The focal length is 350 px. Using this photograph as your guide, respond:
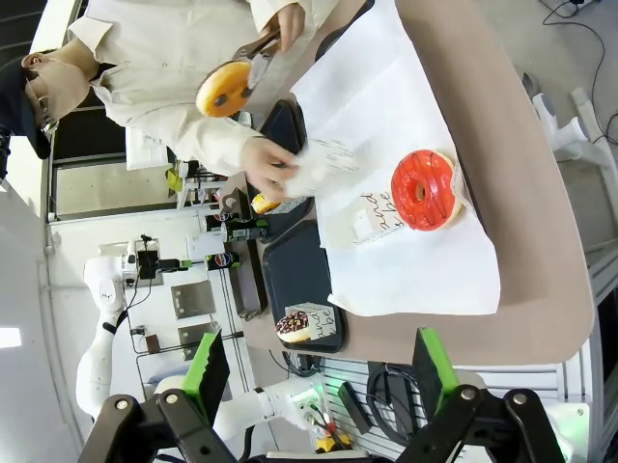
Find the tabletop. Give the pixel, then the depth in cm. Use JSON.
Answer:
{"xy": [541, 193], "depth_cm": 28.3}

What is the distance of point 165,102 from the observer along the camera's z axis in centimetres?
68.0

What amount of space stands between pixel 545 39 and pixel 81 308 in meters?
5.00

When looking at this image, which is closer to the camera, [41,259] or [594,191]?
[594,191]

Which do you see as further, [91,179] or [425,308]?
[91,179]

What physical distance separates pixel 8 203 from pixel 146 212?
1863mm

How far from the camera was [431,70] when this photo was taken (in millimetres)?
377

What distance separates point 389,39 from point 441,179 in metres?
0.21

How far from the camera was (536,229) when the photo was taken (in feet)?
0.96

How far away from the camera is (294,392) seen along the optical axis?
3.499 ft

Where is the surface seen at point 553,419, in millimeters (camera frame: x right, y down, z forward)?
(361, 268, 377)

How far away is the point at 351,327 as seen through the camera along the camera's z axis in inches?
23.81

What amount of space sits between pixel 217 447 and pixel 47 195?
4957mm

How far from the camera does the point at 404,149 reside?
1.370 feet

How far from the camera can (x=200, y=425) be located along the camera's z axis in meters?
0.09

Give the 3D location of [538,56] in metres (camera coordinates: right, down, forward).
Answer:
(0.904, -0.720, 1.037)

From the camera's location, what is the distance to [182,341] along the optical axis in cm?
418.1

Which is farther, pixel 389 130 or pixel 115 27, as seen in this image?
pixel 115 27
